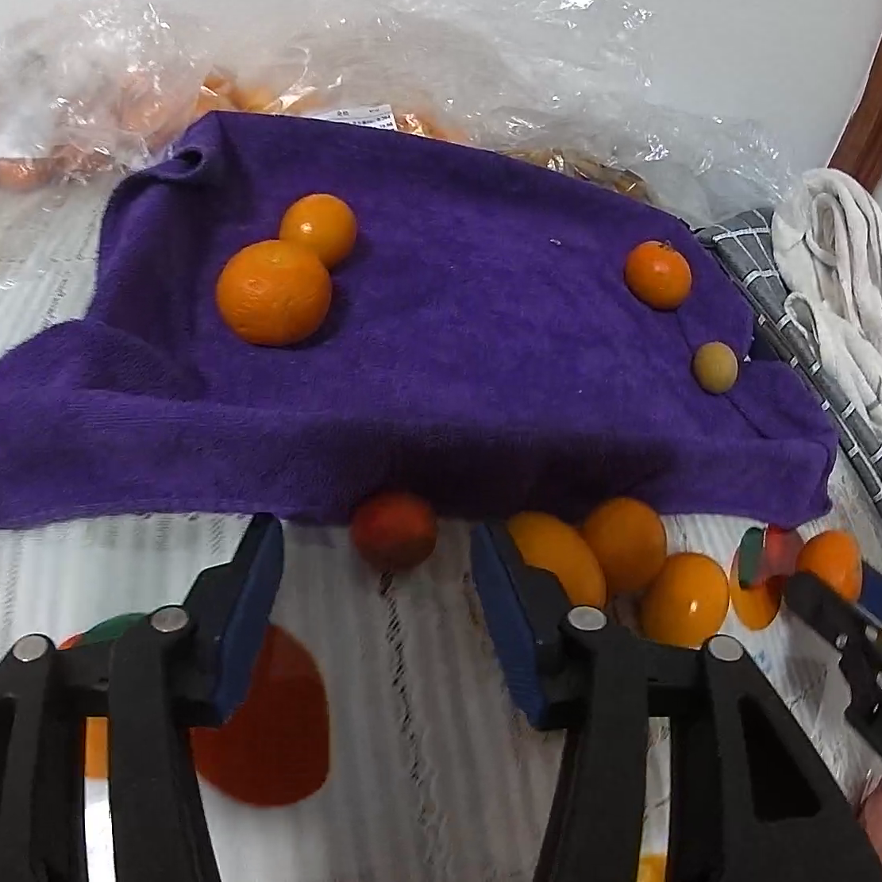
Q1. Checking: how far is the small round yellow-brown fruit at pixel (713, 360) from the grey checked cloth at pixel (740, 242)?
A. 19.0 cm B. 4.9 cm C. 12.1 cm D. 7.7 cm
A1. A. 19.0 cm

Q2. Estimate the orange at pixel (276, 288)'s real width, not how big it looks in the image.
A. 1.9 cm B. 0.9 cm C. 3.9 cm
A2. C. 3.9 cm

